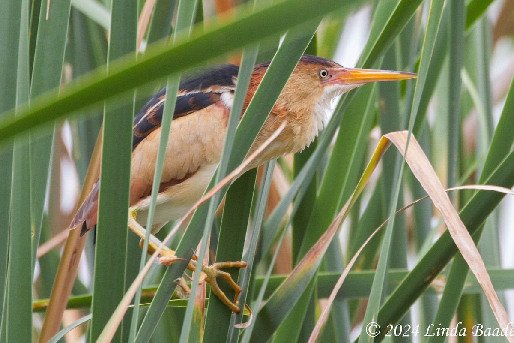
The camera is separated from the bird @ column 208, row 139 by 52.4 centimetres.
